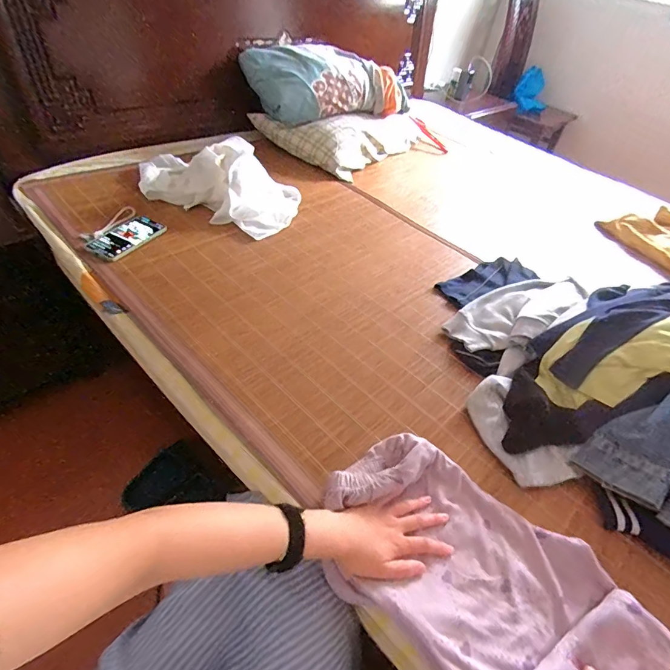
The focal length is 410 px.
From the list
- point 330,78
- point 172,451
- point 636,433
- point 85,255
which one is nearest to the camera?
point 636,433

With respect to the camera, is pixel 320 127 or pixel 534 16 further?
pixel 534 16

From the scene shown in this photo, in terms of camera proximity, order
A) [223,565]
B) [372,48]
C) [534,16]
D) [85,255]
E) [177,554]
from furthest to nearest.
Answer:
[534,16] > [372,48] > [85,255] > [223,565] > [177,554]

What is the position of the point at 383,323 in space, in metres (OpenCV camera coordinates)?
(0.097, -0.022, 0.822)

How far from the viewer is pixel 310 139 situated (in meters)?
1.232

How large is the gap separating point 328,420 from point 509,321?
429 millimetres

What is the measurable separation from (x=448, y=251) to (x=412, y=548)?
73.3cm

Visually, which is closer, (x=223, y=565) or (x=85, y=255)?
(x=223, y=565)

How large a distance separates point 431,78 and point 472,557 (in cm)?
221.9

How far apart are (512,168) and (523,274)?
27.05 inches

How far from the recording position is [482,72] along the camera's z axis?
2094 millimetres

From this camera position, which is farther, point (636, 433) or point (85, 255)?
point (85, 255)

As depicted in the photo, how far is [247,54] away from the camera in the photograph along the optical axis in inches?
46.92

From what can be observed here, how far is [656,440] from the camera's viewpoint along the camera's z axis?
1.954 feet

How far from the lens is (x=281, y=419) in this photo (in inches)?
25.38

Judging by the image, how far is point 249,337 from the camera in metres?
0.751

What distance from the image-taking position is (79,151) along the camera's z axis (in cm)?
114.4

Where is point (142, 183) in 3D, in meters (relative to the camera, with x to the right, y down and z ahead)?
(-0.471, -0.370, 1.010)

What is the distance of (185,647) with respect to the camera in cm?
46.6

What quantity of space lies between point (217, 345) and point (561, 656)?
621 mm

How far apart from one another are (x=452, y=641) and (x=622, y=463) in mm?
361

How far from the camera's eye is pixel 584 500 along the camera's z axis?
2.042 ft

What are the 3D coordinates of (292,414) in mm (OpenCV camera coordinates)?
(-67, 125, 652)
